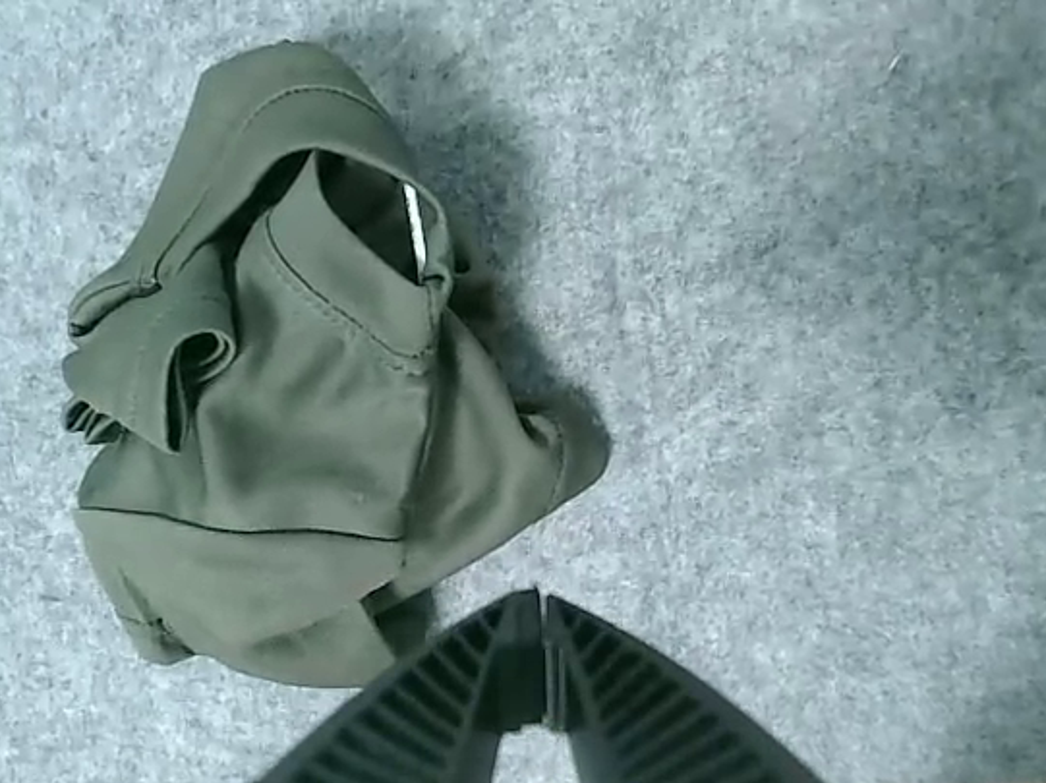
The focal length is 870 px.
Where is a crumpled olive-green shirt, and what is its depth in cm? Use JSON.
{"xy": [296, 397], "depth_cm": 22.2}
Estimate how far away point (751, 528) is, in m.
0.245
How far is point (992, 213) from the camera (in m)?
0.222
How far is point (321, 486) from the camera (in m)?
0.224
